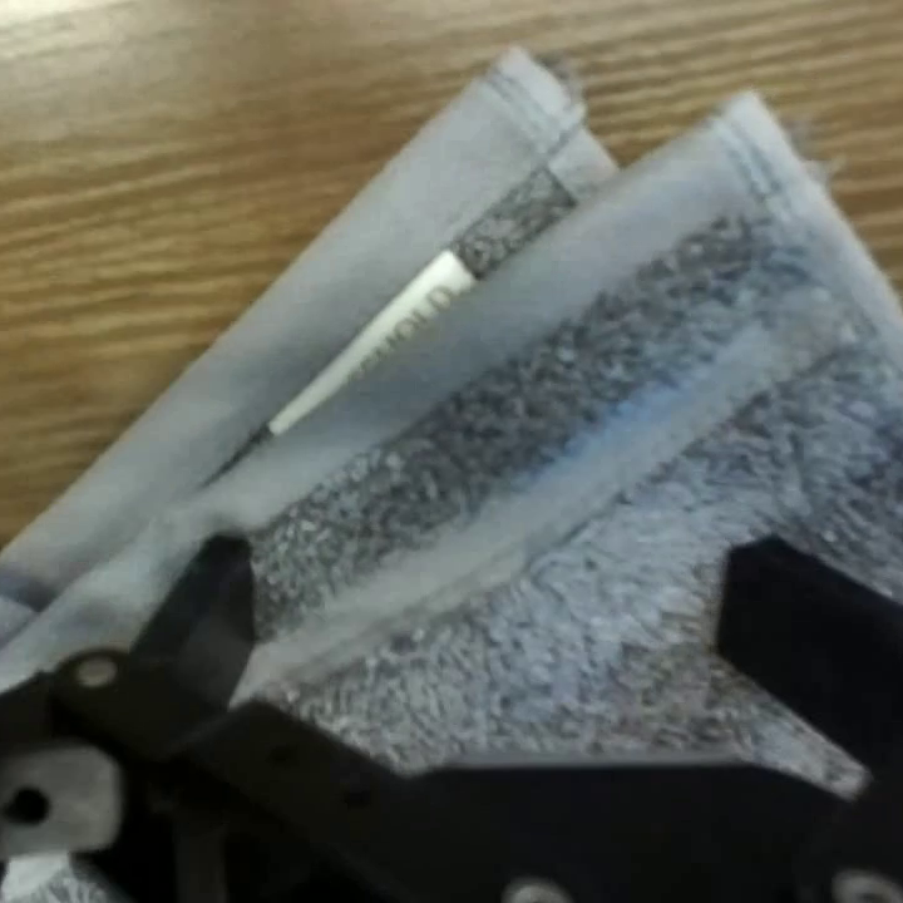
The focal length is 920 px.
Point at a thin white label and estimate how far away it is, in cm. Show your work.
Position in the image: (379, 337)
Edge pixels: (296, 395), (464, 262)
Size in the image = sqrt((464 - 296)^2 + (395 - 262)^2) = 214 px
Real size: about 3.5 cm
Distance from the camera = focal length * real size / size in the image = 920 * 3.5 / 214 = 15.0 cm
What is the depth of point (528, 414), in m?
0.152
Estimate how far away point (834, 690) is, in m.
0.131
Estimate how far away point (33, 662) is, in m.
0.160
